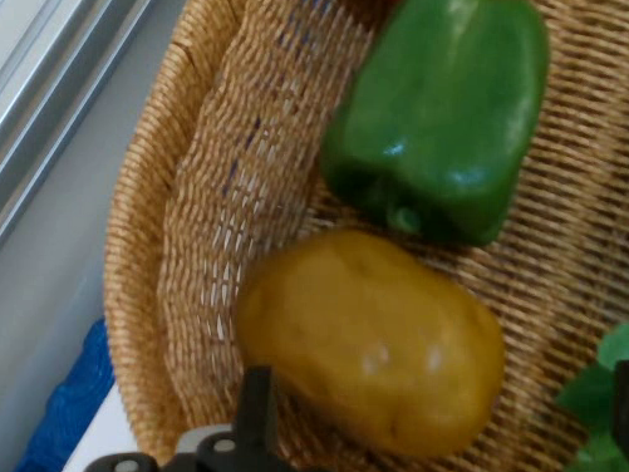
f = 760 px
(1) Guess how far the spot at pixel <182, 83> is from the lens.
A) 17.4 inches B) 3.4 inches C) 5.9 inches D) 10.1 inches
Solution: D
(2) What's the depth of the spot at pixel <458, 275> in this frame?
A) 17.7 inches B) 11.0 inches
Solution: B
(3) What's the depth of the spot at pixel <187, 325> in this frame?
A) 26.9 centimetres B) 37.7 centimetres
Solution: A
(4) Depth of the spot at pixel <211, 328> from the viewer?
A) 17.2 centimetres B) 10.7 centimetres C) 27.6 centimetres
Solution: C
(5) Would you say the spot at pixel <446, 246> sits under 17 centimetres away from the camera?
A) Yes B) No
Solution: B
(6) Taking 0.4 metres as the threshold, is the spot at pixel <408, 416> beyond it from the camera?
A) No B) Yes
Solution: A
